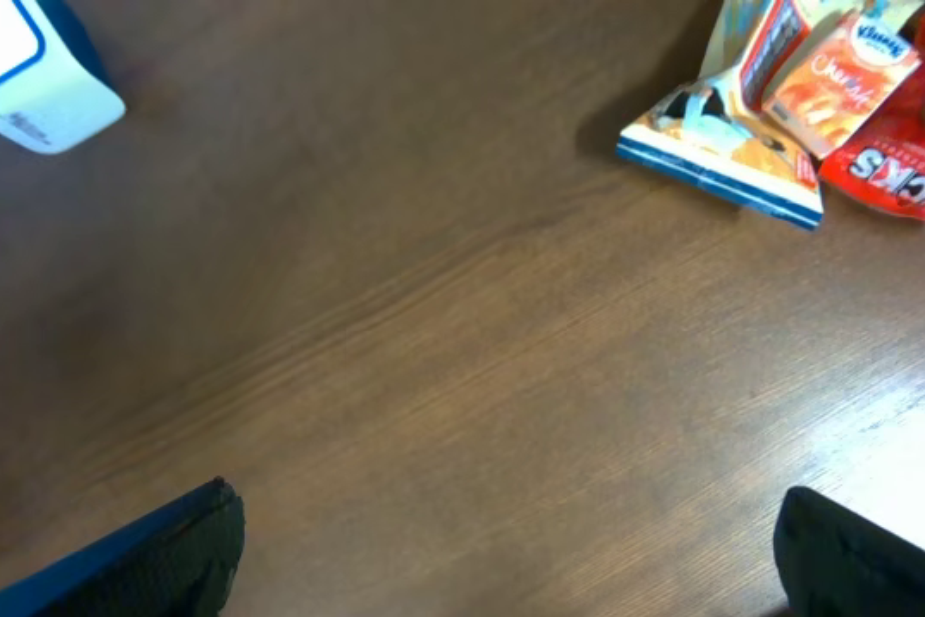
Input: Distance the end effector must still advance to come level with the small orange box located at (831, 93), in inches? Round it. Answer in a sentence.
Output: The approach depth from the fingertips to the small orange box located at (831, 93) is about 12 in.
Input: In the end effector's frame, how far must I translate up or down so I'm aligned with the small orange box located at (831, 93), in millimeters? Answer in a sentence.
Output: The up/down move of the end effector in its own frame that lines it up with the small orange box located at (831, 93) is 50 mm up.
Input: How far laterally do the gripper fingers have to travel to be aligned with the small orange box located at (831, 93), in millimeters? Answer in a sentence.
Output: I need to move sideways to line up with the small orange box located at (831, 93), and the move is 200 mm to the right.
